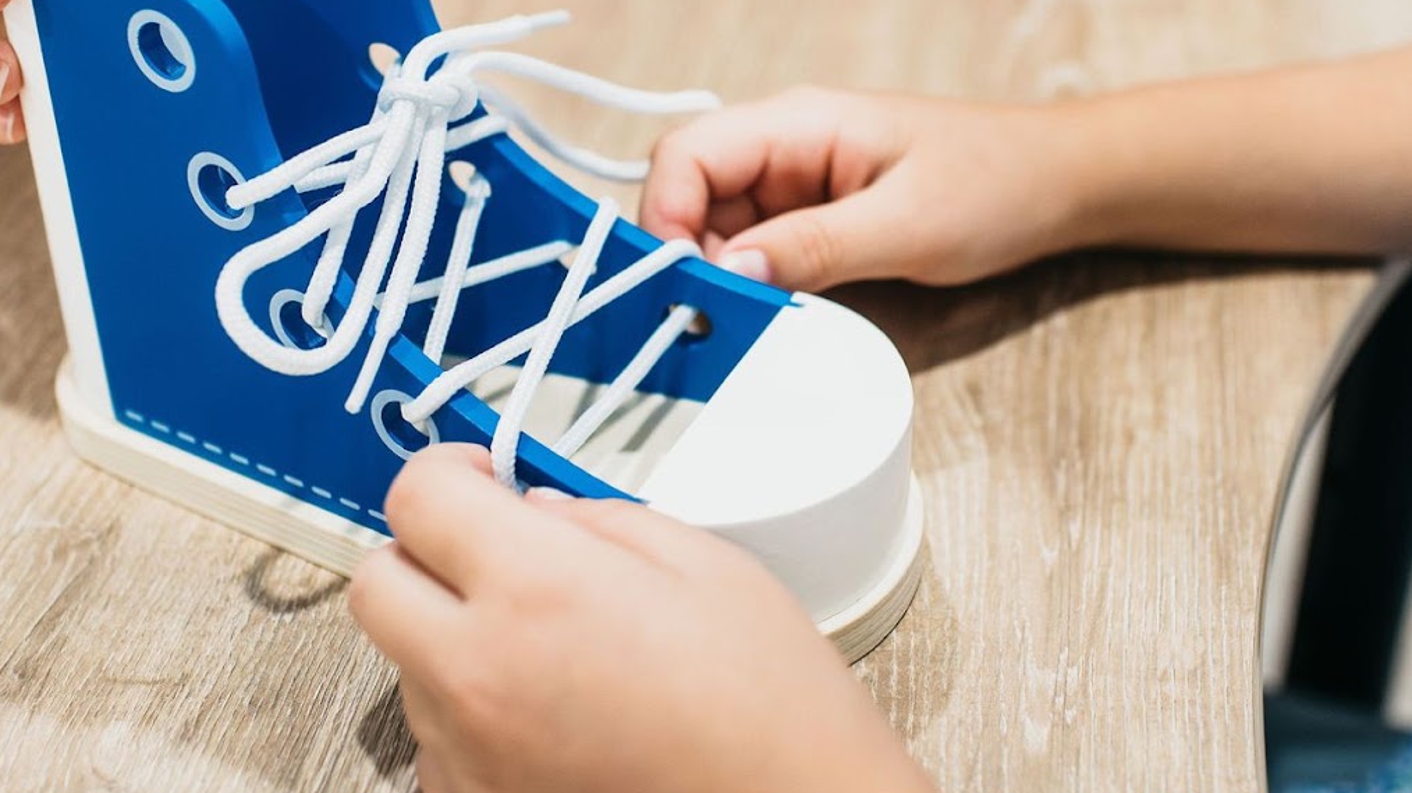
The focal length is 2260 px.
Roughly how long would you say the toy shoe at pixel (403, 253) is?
That's around 8.3 inches.
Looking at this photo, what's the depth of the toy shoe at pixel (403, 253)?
About 16.8 inches from the camera.
